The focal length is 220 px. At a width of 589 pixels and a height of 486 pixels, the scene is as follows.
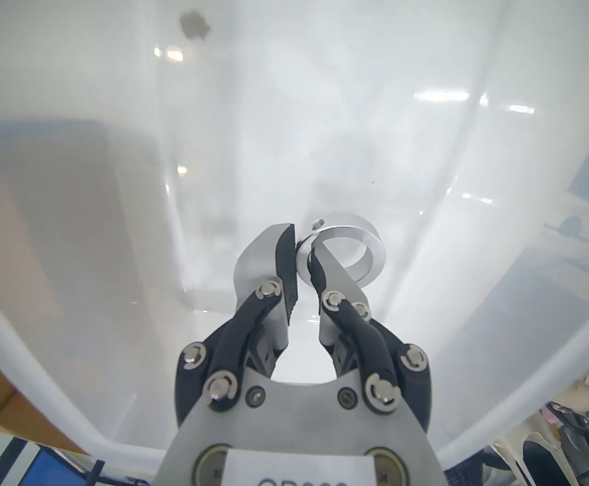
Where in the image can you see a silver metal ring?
(342, 251)

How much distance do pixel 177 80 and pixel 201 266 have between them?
111mm

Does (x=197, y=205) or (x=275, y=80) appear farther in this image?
(x=197, y=205)

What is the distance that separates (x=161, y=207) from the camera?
0.427ft

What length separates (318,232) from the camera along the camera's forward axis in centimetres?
12.9

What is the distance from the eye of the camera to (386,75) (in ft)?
0.339

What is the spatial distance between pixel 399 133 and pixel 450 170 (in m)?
0.041

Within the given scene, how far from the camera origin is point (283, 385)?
61mm

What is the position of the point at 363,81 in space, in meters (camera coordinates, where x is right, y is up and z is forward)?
(0.035, 0.080, 0.105)

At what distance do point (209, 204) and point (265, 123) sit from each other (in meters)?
0.058

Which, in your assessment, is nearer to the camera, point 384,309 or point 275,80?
point 275,80

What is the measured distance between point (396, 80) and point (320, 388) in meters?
0.136

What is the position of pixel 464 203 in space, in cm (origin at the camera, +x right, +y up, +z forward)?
(11.2, 2.7, 13.9)

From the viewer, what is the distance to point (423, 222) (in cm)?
14.6

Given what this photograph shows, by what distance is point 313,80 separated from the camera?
104mm

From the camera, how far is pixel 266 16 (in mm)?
90

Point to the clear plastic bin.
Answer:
(465, 258)

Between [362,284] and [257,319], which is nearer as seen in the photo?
[257,319]

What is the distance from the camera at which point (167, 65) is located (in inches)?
3.85
